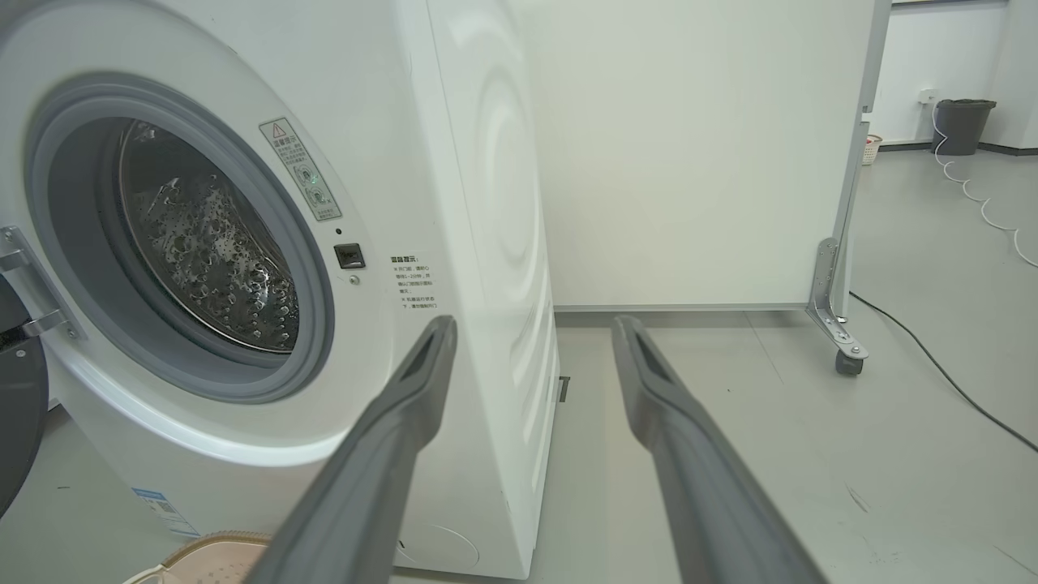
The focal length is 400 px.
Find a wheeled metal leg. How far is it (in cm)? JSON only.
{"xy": [852, 354], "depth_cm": 72.7}
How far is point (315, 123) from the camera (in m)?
0.251
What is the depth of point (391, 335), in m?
0.322
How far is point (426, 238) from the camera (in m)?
0.277
